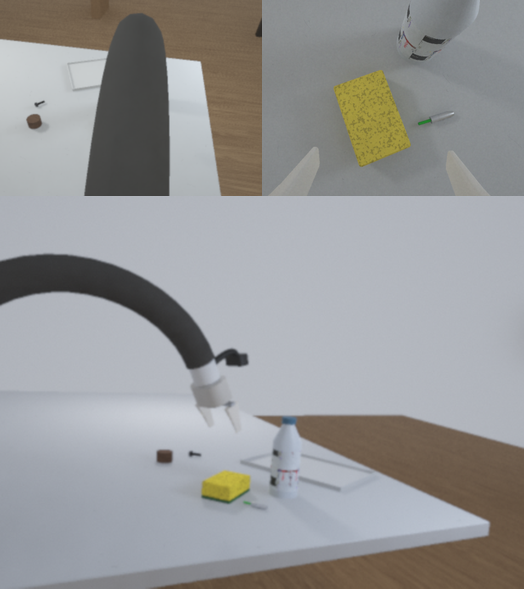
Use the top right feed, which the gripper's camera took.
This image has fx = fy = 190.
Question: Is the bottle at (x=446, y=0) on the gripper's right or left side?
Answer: Right, as far as I can tell.

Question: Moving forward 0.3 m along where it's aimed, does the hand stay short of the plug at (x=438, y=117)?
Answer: no

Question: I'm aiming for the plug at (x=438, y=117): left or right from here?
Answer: I'd say right.

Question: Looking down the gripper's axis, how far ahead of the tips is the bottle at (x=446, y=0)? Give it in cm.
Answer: Close to 5.5 cm.

